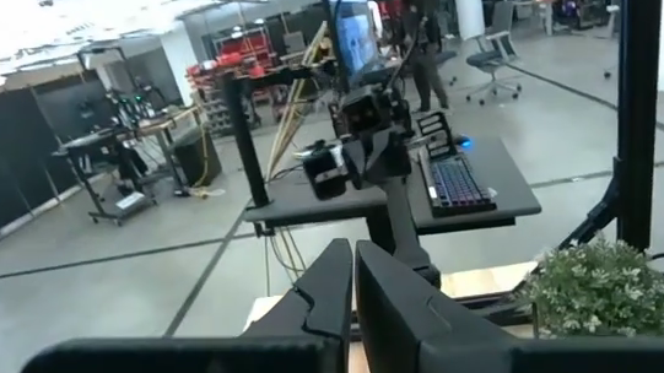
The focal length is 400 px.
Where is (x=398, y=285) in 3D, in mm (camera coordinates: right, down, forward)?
(13, 19, 76)

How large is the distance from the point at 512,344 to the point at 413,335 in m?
0.026

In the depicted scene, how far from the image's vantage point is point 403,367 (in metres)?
0.065

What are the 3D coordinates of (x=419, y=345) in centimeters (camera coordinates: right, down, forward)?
(1.3, 2.3, 5.8)

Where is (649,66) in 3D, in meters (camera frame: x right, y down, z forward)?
(0.442, -0.167, 0.565)

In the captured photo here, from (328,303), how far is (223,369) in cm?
3.5

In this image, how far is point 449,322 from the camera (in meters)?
0.063

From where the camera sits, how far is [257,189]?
1171 millimetres

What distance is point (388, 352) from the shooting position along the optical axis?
7.2 centimetres

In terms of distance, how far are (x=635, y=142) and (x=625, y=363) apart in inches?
27.73

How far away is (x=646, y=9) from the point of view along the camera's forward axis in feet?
1.773

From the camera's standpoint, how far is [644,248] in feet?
2.103

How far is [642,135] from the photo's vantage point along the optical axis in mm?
591

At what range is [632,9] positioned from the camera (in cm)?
54.4

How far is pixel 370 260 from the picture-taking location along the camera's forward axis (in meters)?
0.091

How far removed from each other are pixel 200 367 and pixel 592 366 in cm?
3.5
